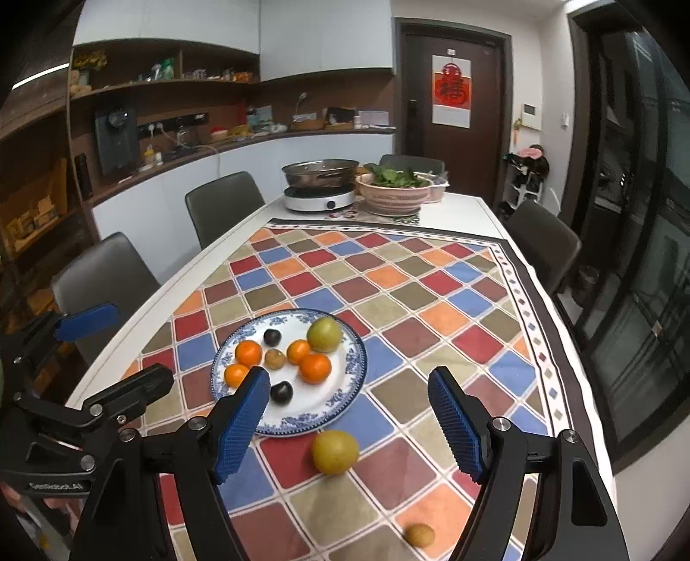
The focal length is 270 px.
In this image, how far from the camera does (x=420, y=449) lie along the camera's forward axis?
255 mm

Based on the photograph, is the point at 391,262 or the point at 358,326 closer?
the point at 358,326

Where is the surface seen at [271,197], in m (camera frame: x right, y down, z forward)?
(-0.583, -0.745, 1.838)

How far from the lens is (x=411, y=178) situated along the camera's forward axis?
827 mm

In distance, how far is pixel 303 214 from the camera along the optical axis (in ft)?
2.770

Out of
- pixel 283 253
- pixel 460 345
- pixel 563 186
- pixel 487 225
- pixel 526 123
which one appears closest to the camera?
pixel 460 345

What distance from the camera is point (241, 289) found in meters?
0.510

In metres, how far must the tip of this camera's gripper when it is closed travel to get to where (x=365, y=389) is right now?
0.213

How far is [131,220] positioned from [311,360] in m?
1.030

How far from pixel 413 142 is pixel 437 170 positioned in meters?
1.057

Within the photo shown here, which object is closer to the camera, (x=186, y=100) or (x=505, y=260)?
(x=505, y=260)

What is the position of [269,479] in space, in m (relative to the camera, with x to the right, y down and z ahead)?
(-0.085, 0.195, 0.228)

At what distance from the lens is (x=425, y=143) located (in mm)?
1970

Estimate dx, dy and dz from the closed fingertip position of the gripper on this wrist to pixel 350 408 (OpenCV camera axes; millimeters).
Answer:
(0, 98, 174)

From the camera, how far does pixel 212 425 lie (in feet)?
0.245

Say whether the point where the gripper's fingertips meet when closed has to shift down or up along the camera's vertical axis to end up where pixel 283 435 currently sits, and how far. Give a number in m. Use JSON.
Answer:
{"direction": "down", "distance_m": 0.116}

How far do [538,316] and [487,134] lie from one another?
2159 millimetres

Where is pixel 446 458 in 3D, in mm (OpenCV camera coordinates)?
(109, 179, 242)

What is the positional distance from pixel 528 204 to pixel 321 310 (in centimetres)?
77.8

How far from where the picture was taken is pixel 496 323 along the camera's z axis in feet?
1.343

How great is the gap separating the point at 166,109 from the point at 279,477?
6.298ft

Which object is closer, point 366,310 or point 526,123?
point 366,310

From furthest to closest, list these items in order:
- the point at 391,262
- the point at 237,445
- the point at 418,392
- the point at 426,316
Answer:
the point at 391,262 → the point at 426,316 → the point at 418,392 → the point at 237,445

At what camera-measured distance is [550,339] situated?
0.368 m

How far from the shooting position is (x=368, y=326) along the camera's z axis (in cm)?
41.8

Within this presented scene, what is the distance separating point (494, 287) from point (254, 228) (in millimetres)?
682

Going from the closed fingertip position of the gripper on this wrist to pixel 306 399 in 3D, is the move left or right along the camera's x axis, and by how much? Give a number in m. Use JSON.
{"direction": "left", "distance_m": 0.054}
